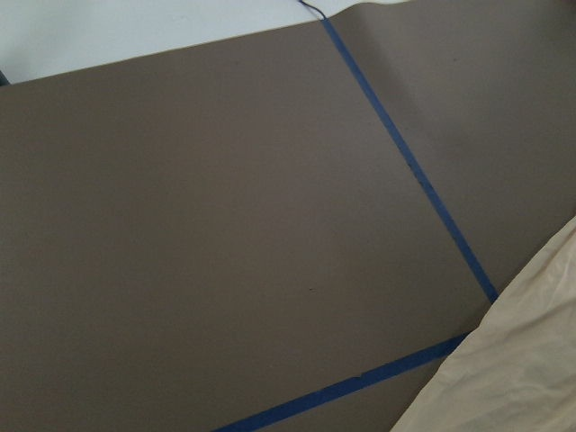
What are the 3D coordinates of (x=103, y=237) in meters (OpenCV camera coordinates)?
(-0.161, 0.016, 0.366)

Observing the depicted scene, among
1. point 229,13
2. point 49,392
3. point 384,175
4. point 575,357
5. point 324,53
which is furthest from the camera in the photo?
point 229,13

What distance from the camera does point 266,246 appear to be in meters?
0.367

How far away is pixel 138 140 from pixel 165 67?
0.104 meters

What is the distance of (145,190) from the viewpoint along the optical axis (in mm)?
391

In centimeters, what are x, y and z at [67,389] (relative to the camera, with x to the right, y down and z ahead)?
(-16.3, 12.6, 30.7)

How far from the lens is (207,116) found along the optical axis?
0.436m

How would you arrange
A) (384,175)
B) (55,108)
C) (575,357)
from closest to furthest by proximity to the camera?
1. (575,357)
2. (384,175)
3. (55,108)

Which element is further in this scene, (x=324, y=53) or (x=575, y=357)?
(x=324, y=53)

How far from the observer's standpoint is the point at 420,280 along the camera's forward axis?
35.7 cm

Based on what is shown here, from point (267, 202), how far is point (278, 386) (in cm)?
16.0

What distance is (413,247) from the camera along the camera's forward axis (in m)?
0.371

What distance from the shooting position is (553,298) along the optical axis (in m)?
0.344

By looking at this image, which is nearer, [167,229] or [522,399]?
[522,399]

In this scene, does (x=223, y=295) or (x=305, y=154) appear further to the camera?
(x=305, y=154)

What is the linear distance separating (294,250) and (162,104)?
216 mm

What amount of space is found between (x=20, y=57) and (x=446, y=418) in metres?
0.703

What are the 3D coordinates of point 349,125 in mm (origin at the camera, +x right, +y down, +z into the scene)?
(64, -97, 436)

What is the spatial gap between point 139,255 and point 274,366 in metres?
0.148

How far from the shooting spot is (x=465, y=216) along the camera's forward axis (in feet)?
1.273

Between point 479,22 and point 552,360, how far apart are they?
0.409 m

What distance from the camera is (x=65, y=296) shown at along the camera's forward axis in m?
0.340

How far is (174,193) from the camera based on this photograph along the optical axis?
390 millimetres
